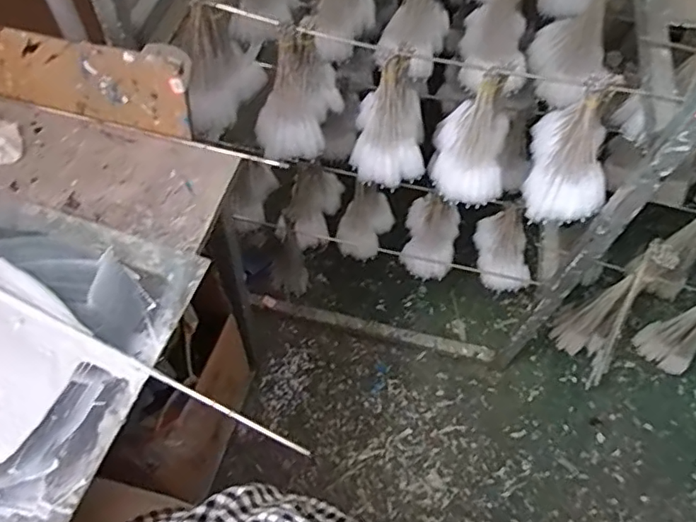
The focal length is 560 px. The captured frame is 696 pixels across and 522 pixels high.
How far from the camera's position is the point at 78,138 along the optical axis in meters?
0.72

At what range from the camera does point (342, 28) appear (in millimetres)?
1021

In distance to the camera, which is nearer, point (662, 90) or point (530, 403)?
point (662, 90)

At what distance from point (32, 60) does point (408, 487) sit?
3.342 feet

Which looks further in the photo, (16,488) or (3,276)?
(3,276)

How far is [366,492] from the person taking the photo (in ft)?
3.79

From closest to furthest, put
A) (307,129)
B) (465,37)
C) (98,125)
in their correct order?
(98,125) → (307,129) → (465,37)

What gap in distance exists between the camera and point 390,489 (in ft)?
3.83

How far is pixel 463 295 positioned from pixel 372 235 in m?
0.34

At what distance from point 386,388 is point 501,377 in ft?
0.88

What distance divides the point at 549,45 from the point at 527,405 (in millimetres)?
756

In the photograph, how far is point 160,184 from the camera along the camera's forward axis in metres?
0.70

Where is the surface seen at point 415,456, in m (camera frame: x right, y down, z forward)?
(0.143, 0.419, 1.211)

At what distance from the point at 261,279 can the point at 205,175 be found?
676mm

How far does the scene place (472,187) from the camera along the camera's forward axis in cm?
86.9

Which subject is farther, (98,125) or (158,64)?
(98,125)

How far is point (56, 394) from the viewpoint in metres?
0.54

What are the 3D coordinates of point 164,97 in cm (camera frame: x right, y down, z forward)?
(-23.2, -20.6, 69.4)

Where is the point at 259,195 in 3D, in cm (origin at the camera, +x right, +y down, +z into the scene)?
(-20.3, -14.9, 126.9)

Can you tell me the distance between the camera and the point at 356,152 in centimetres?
90.3

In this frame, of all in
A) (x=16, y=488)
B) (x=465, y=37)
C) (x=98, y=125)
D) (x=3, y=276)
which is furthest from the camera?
(x=465, y=37)

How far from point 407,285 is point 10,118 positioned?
3.094 feet

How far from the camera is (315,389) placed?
126.9 centimetres
